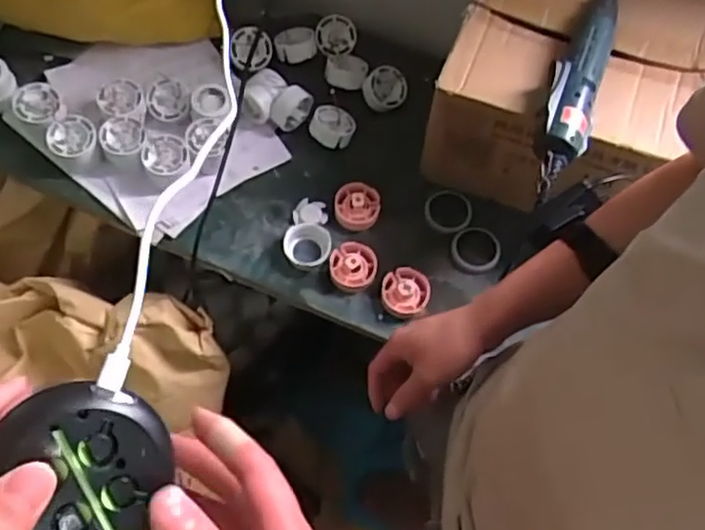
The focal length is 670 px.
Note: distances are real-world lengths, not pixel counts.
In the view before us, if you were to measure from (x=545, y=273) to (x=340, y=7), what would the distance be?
51.8 cm

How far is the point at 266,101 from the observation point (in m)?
0.824

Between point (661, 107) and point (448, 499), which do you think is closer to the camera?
point (448, 499)

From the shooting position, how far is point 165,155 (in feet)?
2.537

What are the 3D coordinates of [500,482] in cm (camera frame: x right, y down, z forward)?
(9.8, 14.3, 44.0)

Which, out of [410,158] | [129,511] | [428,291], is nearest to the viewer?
[129,511]

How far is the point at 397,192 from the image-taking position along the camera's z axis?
0.824 m

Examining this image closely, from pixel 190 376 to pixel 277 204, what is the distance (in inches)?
10.00

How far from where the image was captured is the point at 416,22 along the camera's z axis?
90.7 cm

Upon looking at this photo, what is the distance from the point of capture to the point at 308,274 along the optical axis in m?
0.779

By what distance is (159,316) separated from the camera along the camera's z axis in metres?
0.805

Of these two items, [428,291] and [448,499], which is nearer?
[448,499]

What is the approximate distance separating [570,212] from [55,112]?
0.585 m

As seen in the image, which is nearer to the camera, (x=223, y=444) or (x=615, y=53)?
(x=223, y=444)

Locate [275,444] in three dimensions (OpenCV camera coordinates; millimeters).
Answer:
(-126, 292, 1086)

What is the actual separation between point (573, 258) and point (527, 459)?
18.3cm

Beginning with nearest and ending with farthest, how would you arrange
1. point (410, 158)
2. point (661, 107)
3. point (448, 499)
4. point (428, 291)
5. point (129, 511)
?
point (129, 511), point (448, 499), point (661, 107), point (428, 291), point (410, 158)

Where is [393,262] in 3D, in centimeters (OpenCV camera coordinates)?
(4.8, -0.3, 77.9)

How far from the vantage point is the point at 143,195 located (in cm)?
80.7

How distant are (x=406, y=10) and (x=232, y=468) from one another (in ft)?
2.400

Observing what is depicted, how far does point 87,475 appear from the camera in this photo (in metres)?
0.266

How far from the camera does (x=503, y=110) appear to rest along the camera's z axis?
0.655 m

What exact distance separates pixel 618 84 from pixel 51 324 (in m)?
0.751
